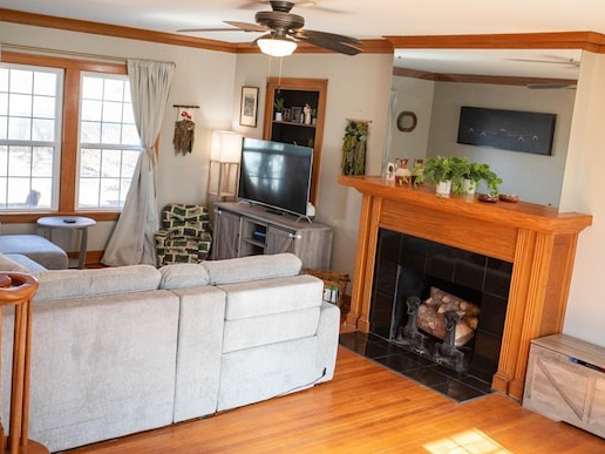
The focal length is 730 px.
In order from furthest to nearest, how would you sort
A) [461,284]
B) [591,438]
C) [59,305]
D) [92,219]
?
[92,219]
[461,284]
[591,438]
[59,305]

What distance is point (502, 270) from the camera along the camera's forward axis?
5072 millimetres

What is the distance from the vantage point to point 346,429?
14.1 feet

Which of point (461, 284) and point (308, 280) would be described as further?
point (461, 284)

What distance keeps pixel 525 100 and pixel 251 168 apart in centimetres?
323

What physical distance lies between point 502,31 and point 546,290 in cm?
177

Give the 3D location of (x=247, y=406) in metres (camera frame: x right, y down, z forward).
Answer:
(-0.34, 1.10, 4.46)

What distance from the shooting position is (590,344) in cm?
491

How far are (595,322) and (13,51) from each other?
18.1 feet

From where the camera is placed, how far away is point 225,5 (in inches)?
190

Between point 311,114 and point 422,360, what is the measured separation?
9.47 feet

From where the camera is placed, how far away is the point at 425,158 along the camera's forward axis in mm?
5839

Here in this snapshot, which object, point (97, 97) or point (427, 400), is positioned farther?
point (97, 97)

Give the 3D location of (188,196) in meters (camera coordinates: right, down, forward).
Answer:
(-1.29, -0.34, 8.19)

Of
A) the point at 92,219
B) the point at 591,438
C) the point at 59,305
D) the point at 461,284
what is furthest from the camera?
the point at 92,219

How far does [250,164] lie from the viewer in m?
7.53

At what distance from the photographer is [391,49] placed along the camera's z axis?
6353mm

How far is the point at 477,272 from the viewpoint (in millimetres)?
5247

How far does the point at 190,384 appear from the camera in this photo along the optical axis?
162 inches

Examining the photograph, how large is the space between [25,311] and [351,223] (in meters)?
4.28

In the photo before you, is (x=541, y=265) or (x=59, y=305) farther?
(x=541, y=265)

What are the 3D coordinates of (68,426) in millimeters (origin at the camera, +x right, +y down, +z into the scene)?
(-1186, 1010, 3676)

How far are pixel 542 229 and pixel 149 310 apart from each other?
99.5 inches
